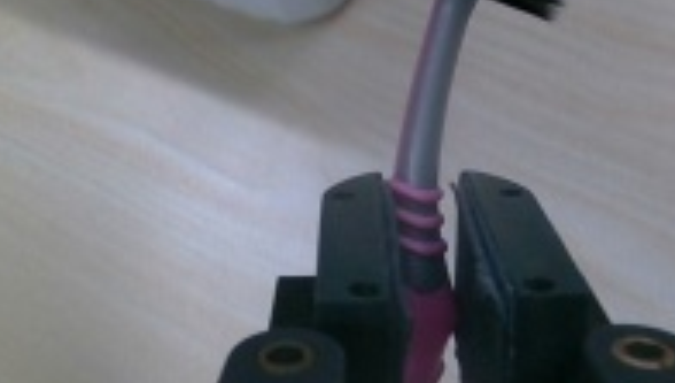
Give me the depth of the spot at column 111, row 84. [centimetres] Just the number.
22.9
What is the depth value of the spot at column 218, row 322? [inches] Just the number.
7.6
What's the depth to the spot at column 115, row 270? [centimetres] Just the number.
20.4
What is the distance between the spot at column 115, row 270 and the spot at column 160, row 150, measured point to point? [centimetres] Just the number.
3.7
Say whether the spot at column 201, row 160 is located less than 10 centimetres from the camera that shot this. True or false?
False
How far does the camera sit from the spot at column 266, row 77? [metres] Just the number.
0.220
